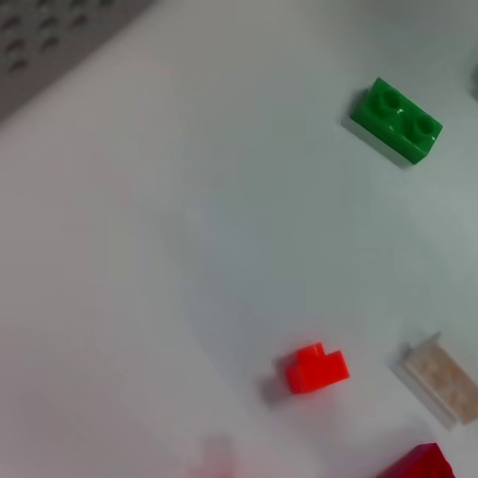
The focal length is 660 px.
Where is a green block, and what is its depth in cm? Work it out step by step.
Location: (385, 111)
Opposite edges: (363, 97), (431, 146)
Apparent size = √((431 - 363)² + (146 - 97)²) = 84 px
Real size ≈ 3.1 cm
Depth = focal length × real size / apparent size = 660 × 3.1 / 84 = 24.4 cm
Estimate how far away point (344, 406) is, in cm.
22.4
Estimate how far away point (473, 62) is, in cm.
27.4
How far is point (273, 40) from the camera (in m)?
0.24
